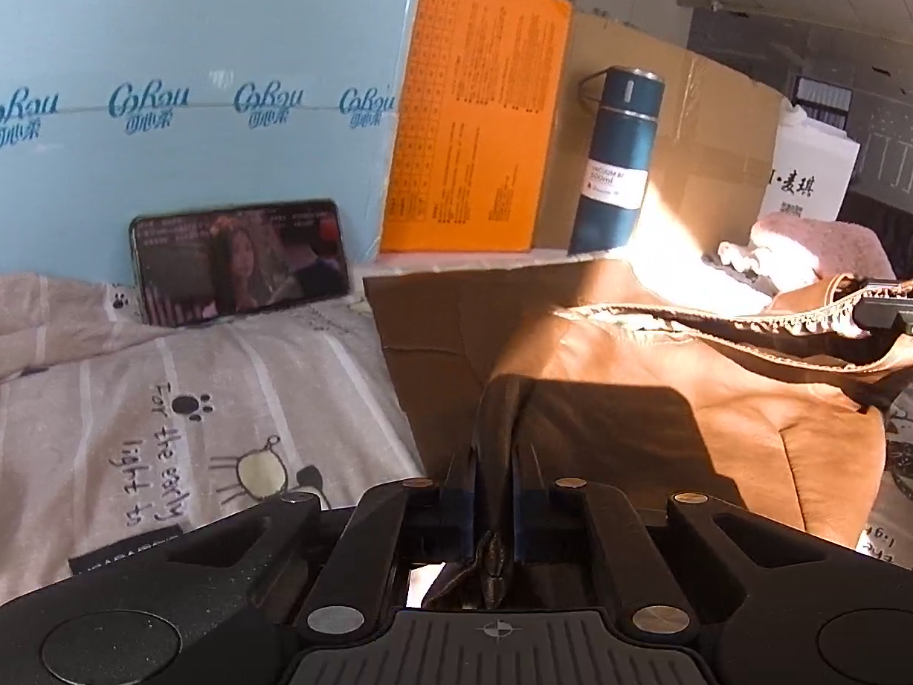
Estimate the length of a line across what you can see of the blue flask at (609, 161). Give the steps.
Real span ≈ 6.5 cm
Edge pixels: (589, 157), (648, 170)
Apparent span = √((648 - 589)² + (170 - 157)²) = 60 px
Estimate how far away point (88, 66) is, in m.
0.231
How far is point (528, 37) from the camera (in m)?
0.523
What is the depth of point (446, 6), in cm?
46.7
